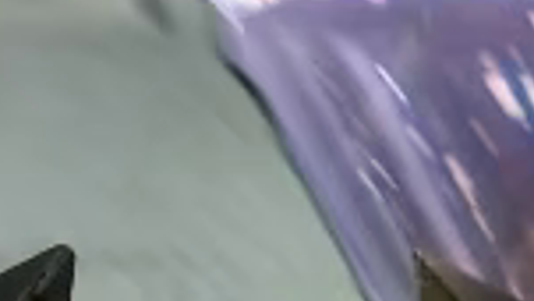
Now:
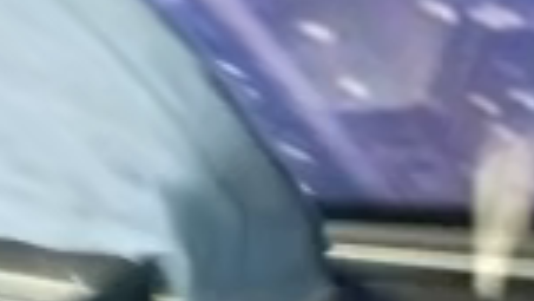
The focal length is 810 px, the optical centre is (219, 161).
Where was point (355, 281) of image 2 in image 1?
on the gripper
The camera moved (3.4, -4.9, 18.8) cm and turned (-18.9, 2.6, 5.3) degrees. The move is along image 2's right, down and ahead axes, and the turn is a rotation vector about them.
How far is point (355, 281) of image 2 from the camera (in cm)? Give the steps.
Match in image 1: it moves with the camera, so can't triangulate
Depth ≈ 15.0 cm
